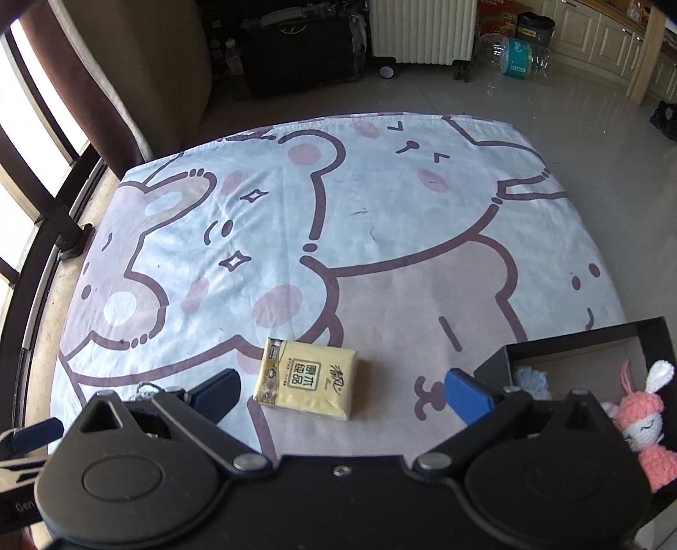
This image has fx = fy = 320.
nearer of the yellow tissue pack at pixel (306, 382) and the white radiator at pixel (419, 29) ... the yellow tissue pack
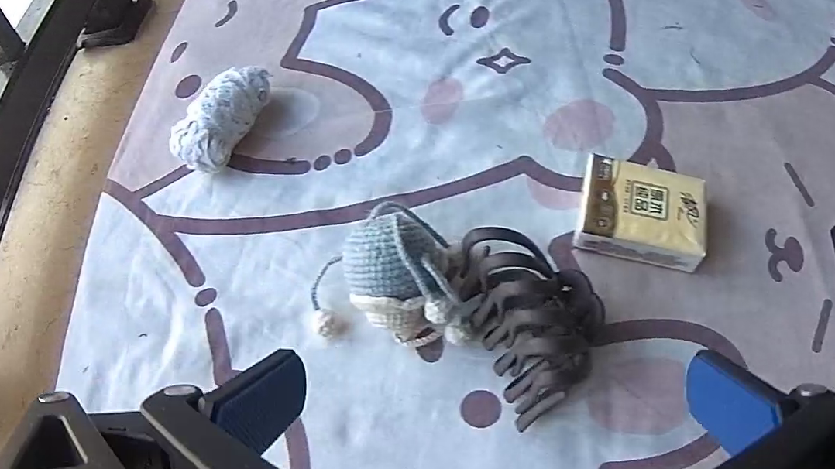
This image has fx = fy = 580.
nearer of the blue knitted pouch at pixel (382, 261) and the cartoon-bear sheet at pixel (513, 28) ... the blue knitted pouch
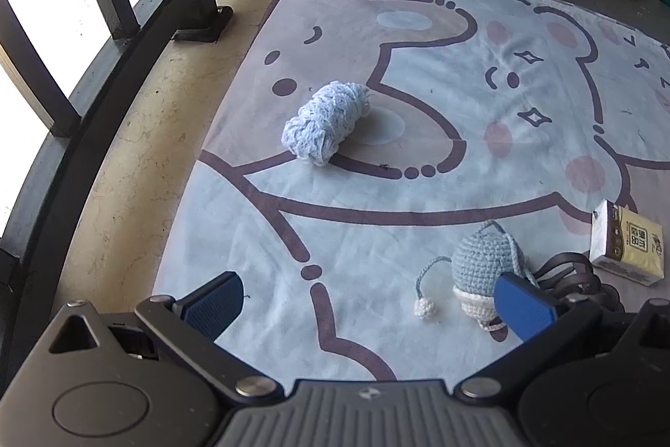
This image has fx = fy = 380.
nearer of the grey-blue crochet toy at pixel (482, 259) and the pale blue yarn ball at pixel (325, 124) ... the grey-blue crochet toy
